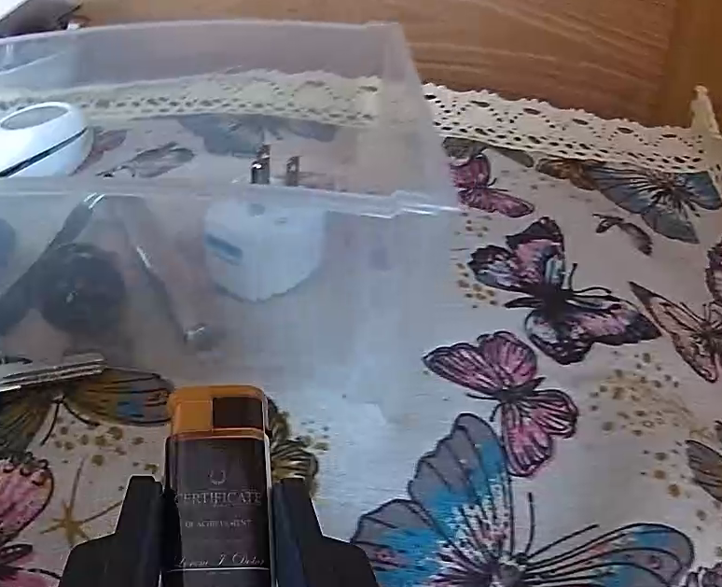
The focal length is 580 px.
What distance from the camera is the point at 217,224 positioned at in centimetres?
13.2

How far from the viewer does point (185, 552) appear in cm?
9.9

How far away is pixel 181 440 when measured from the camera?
0.116 m

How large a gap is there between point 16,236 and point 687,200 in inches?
12.90

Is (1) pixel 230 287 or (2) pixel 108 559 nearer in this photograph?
(2) pixel 108 559

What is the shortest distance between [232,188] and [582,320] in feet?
0.492

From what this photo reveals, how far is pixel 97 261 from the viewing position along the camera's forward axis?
14.1 centimetres

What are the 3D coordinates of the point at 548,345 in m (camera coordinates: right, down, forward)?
(0.070, 0.017, 0.204)

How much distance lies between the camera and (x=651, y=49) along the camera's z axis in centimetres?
35.7

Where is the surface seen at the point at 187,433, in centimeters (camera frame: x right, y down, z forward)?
(-3.7, 3.0, 11.8)

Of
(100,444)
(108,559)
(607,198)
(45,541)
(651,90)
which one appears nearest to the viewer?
(108,559)

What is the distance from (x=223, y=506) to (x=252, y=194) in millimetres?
68

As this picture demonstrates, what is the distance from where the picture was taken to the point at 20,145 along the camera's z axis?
8.71 inches

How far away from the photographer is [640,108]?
1.267ft

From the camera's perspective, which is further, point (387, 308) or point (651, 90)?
point (651, 90)

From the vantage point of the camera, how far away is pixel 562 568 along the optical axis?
135 millimetres

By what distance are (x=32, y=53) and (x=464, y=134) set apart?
9.38 inches

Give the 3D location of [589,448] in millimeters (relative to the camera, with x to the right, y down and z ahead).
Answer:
(76, 46, 171)

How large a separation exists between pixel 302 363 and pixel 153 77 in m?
0.185

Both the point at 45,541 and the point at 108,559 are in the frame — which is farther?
the point at 45,541

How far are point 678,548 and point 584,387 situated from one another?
0.233 ft

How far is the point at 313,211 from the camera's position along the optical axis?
129 mm

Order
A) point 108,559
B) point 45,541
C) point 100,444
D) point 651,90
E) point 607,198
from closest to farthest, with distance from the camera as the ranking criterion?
point 108,559 < point 45,541 < point 100,444 < point 607,198 < point 651,90
